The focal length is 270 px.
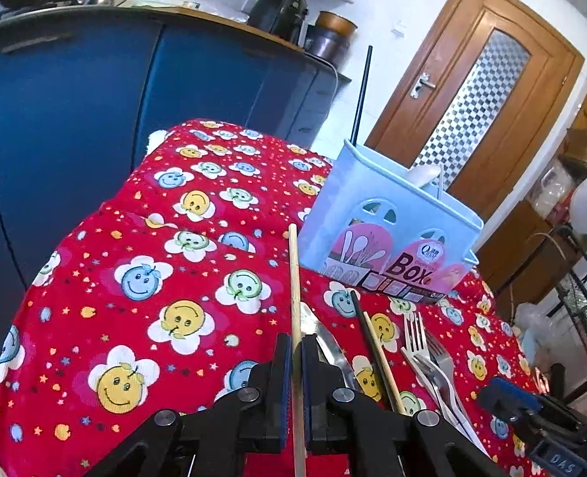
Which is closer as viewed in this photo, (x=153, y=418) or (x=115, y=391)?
(x=153, y=418)

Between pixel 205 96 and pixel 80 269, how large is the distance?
2.293 feet

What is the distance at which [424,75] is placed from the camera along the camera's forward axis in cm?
118.0

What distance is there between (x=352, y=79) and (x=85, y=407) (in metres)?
1.71

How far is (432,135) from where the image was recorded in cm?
130.8

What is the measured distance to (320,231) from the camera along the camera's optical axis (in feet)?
0.74

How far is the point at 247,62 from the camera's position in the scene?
0.71 metres

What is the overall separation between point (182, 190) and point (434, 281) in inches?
10.66

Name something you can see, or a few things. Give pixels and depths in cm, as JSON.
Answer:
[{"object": "light blue utensil box", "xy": [387, 230], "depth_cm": 21.1}, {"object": "pale wooden chopstick", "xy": [295, 286], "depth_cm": 14.6}, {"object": "wooden door", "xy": [479, 95], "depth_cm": 107.9}]

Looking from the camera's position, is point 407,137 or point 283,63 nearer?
point 283,63

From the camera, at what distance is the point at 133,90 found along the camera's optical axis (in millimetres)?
463

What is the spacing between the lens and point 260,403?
72 mm

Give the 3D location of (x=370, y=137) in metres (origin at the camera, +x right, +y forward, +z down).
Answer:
(0.448, 1.474, -0.602)

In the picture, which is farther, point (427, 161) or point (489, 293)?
point (427, 161)

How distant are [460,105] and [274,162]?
54.50 inches

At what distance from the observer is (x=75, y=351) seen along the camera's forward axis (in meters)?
0.10

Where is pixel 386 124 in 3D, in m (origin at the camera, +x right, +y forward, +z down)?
(0.526, 1.399, -0.671)

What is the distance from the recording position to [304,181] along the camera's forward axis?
0.38 meters
